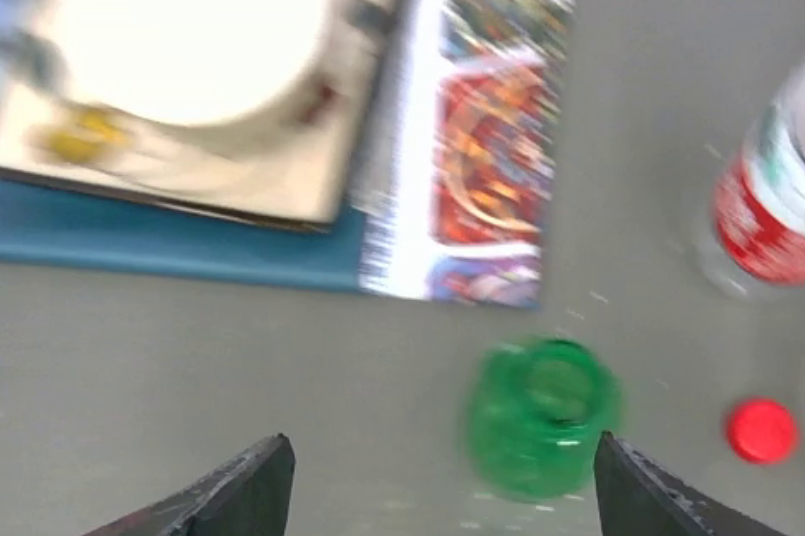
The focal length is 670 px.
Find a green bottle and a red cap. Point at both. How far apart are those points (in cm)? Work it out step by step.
Green bottle: at (547, 398), depth ≈ 19.6 cm
Red cap: at (763, 432), depth ≈ 33.0 cm
Offset in the image plane ≈ 12.6 cm
Depth offset = 33.0 - 19.6 = 13.4 cm
Total distance = √(offset in the image plane² + depth offset²) = √(12.6² + 13.4²) = 18.4 cm
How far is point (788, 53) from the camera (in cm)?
38.9
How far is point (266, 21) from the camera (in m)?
0.319
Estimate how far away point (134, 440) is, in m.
0.350
